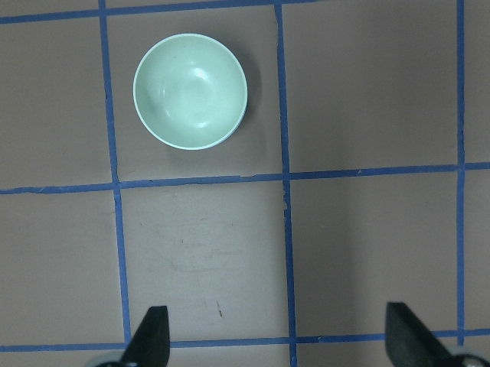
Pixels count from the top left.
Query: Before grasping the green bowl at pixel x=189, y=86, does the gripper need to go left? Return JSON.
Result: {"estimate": true}
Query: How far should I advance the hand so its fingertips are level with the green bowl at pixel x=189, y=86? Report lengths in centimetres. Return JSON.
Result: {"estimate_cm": 34.0}
